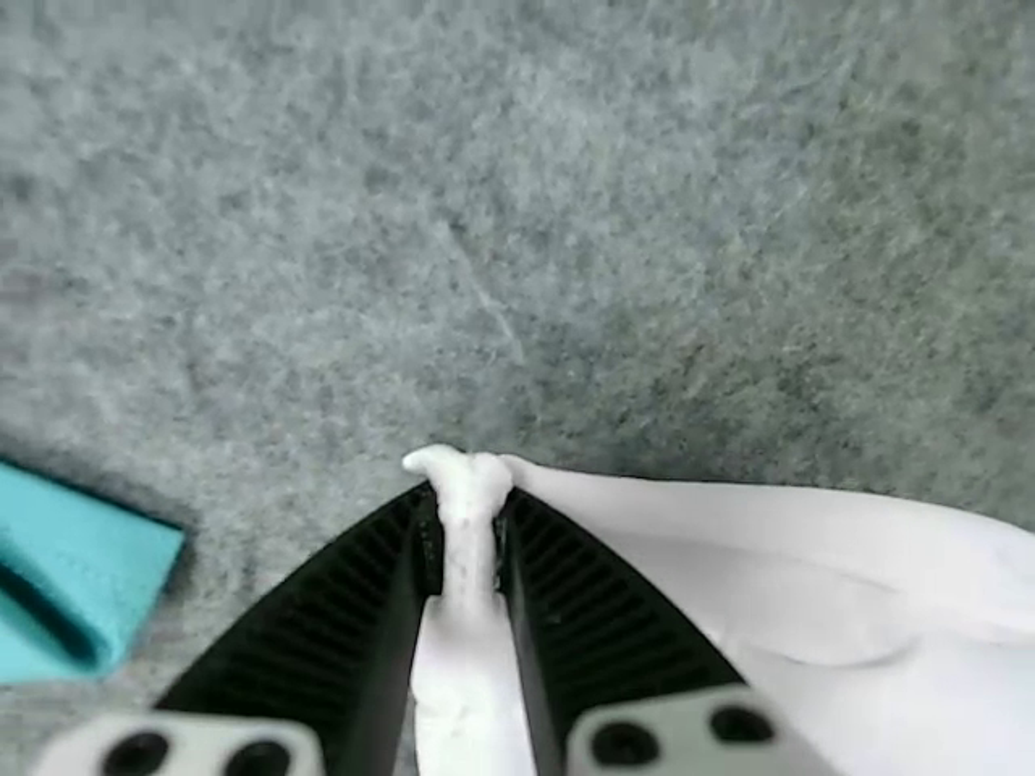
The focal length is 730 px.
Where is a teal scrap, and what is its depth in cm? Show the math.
Location: (65, 590)
Edges: (92, 495), (92, 678)
Apparent size = 678 - 495 = 183 px
Actual size ≈ 3.0 cm
Depth = focal length × actual size / apparent size = 730 × 3.0 / 183 = 12.0 cm
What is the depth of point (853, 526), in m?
0.124
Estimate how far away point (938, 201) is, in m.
0.112
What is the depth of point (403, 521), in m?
0.118
